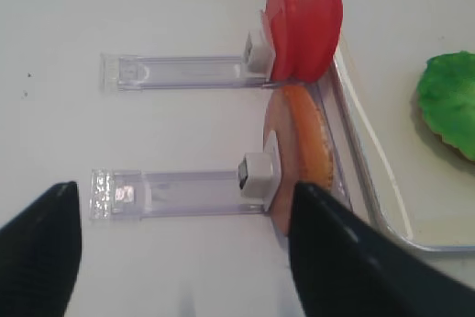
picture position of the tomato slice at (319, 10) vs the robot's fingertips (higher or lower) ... Higher.
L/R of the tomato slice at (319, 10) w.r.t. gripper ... Right.
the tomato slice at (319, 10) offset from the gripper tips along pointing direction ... 0.233 meters.
